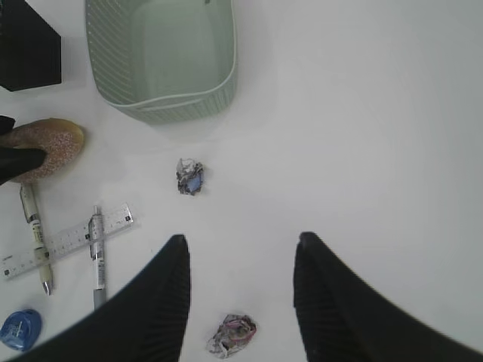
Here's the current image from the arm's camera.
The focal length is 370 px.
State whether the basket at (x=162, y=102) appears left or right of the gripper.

Left!

